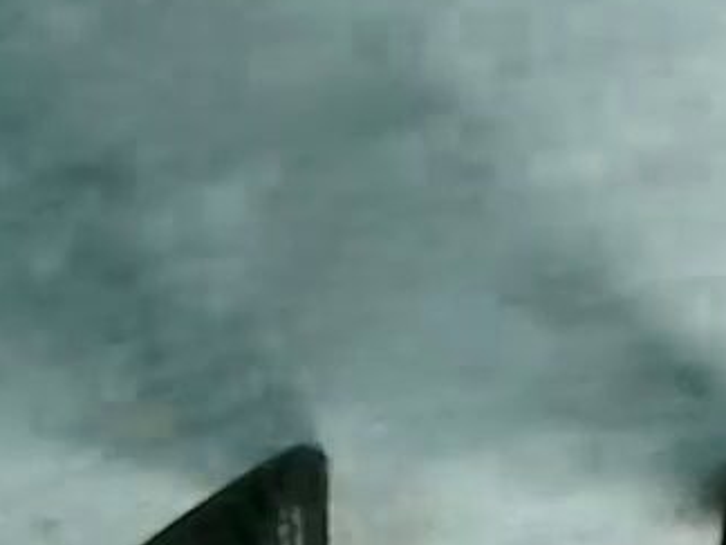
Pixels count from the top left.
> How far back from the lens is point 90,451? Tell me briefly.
Around 122 mm.
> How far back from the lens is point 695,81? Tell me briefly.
Around 95 mm.
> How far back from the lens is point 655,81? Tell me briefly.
Around 95 mm.
